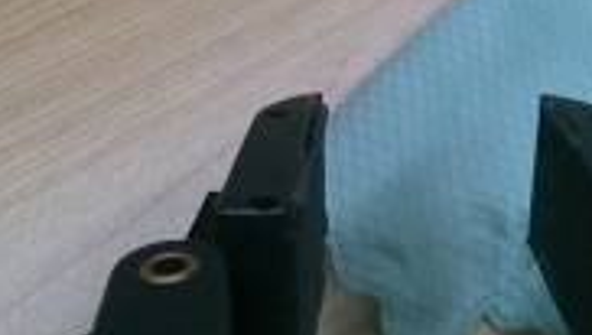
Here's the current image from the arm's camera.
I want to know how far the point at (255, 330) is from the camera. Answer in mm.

approximately 80 mm

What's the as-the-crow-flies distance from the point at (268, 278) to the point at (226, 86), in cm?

approximately 7.9 cm

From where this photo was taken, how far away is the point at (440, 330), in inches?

approximately 5.0 in

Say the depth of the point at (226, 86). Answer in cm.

approximately 15.0 cm

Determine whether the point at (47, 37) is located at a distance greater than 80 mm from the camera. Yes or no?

yes

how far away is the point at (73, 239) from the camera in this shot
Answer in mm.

approximately 137 mm

